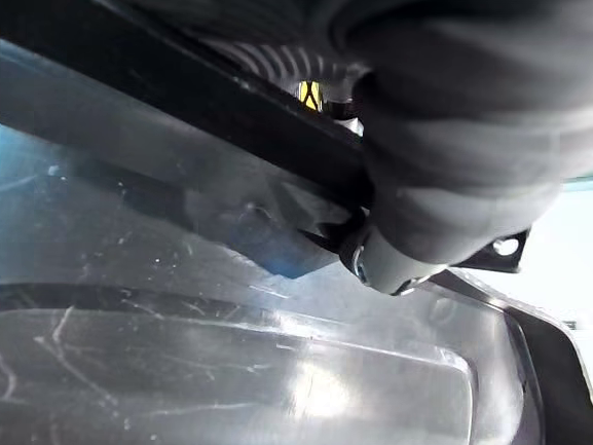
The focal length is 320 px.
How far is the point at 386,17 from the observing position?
7.3 cm

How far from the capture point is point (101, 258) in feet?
0.562

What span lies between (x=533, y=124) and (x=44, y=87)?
0.592 feet

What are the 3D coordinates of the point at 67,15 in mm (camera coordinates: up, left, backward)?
(75, 83, -124)

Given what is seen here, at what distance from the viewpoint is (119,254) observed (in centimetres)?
17.3

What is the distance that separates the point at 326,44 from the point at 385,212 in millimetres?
60

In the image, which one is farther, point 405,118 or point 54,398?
point 54,398

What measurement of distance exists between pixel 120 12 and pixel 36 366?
6.47 inches

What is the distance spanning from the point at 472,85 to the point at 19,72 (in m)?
0.171

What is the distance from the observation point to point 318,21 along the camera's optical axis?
0.082 meters

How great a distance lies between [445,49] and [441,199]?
1.79 inches

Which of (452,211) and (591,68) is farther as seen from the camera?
(452,211)

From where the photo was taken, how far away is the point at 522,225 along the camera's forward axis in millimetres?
104

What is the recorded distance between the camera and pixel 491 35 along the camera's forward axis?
0.210 ft

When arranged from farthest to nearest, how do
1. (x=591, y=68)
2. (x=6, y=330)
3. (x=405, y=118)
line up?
(x=6, y=330) > (x=405, y=118) > (x=591, y=68)

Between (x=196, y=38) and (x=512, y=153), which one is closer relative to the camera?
(x=512, y=153)

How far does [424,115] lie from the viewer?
85mm

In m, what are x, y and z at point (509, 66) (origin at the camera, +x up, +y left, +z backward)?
(0.031, -0.042, -0.066)

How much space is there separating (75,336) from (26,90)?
118mm

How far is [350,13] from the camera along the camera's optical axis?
7.5 cm

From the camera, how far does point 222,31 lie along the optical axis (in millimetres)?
106

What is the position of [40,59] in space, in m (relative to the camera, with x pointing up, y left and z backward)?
(0.066, 0.103, -0.137)

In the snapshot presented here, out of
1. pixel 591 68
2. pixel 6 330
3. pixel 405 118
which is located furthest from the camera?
pixel 6 330
